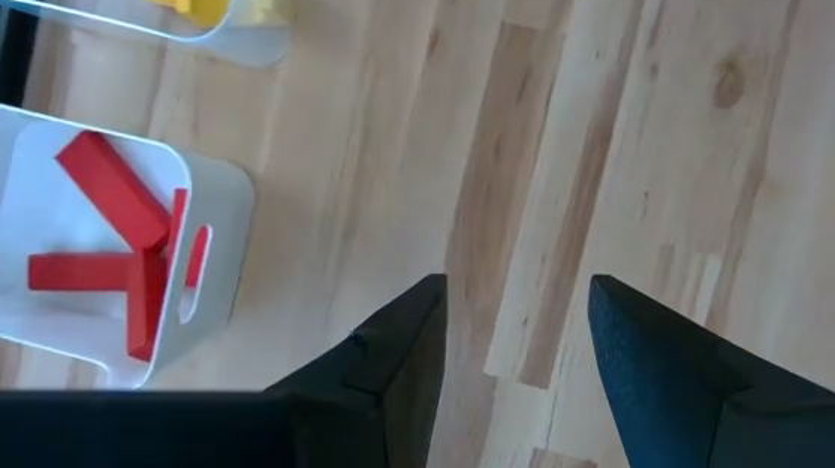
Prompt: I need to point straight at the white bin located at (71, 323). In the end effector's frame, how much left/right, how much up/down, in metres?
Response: Left 0.281 m, down 0.119 m.

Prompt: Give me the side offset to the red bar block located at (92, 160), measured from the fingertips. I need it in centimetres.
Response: Left 27.3 cm.

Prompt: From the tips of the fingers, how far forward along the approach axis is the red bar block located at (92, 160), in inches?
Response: About 8.5 in.

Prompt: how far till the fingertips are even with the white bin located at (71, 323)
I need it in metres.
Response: About 0.174 m.

